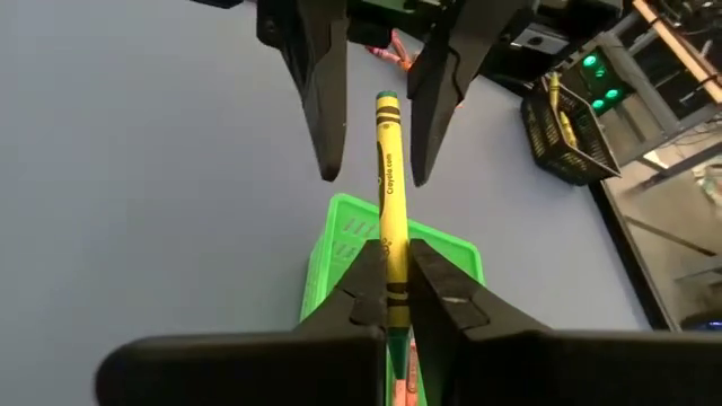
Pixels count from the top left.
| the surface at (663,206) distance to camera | 315.0cm |
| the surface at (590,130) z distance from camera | 54.6cm |
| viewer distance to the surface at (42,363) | 15.7cm |
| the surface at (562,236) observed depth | 43.4cm |
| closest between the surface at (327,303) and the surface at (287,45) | The surface at (327,303) |
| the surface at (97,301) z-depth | 17.8cm |
